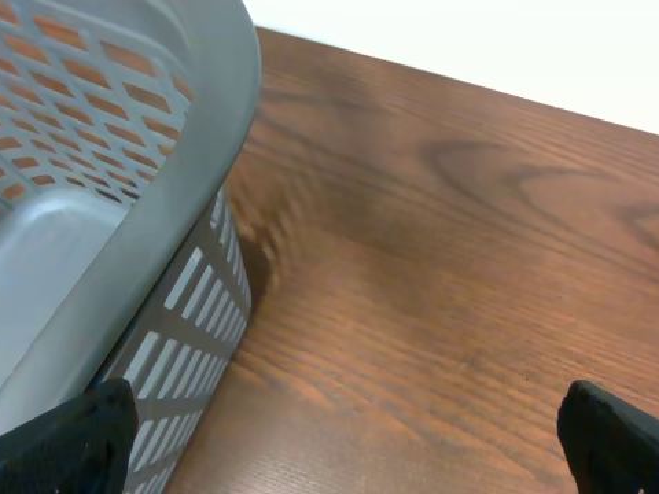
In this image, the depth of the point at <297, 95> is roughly 0.473 m.
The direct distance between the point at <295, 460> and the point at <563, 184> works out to 0.353 m.
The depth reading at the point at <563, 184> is 0.430 m.
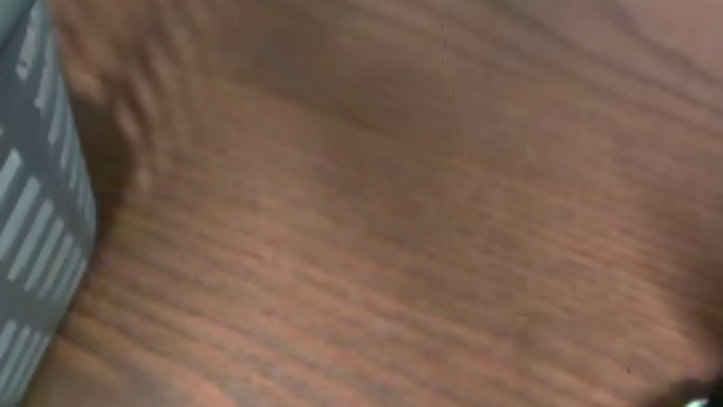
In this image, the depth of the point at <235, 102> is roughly 0.406 m.
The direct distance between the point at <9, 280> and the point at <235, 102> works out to 0.172 m.
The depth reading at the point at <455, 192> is 0.406 m.
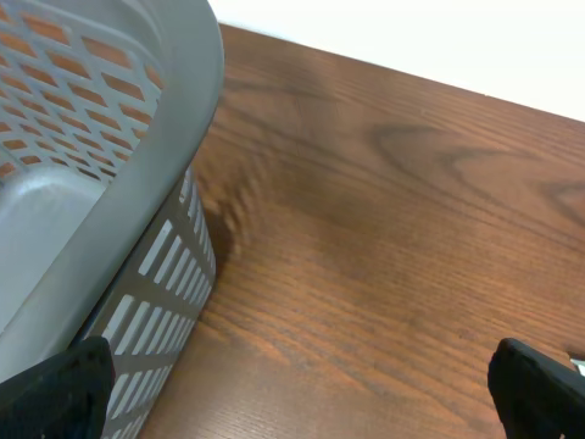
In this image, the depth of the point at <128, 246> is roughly 0.131 m.
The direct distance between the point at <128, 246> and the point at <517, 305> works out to 0.376 m.
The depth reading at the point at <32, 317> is 0.122 m.
